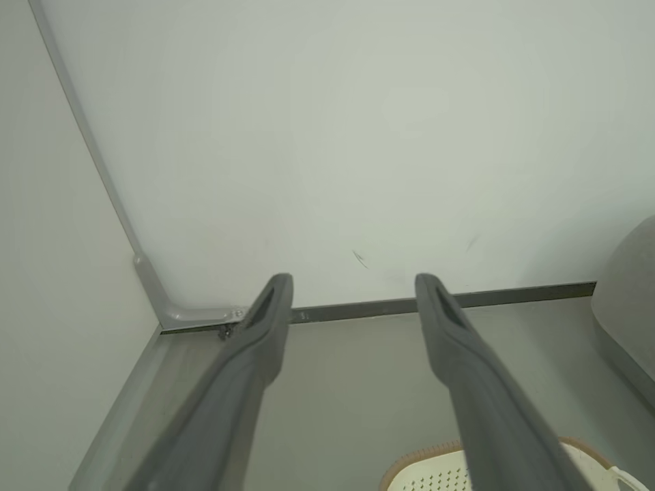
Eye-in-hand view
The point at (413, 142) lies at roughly 66.2 cm from the camera.
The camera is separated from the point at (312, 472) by 58.1 cm.
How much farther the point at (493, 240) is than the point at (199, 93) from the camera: 12.7 cm.
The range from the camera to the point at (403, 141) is 66.4 cm.
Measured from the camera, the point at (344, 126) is 65.6 cm away.
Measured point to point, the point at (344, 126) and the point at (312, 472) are 63.4 cm apart.
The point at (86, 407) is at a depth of 61.3 cm.
